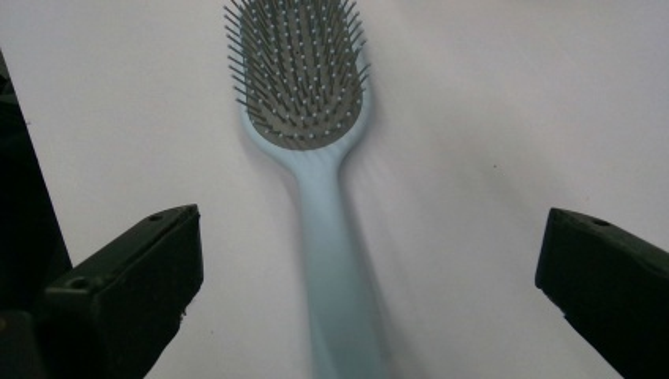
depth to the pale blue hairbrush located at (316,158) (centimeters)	18
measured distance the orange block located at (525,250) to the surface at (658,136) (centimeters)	not in view
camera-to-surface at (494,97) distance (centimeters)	20
